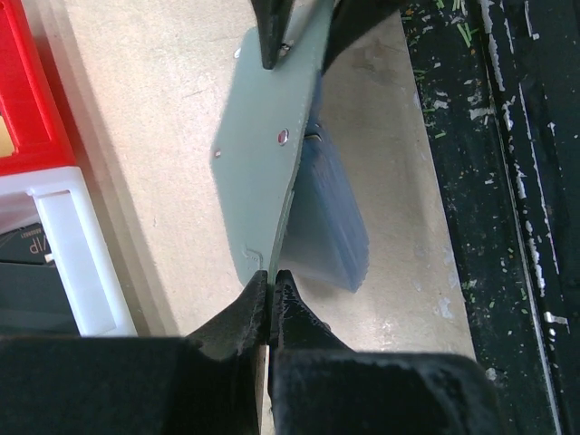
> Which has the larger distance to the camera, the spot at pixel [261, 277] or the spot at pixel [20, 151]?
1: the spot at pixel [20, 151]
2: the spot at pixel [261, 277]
1: the spot at pixel [20, 151]
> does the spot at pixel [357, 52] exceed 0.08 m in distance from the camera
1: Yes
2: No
1: Yes
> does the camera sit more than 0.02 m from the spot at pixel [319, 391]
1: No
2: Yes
2: Yes
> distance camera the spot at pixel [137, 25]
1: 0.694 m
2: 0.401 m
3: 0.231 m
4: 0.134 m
3: 0.231 m
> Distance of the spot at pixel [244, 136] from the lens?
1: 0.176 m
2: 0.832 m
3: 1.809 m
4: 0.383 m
1: 0.176 m
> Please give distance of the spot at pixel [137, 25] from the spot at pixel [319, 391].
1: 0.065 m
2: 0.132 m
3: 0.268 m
3: 0.268 m
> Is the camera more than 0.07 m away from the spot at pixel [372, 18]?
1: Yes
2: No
1: Yes
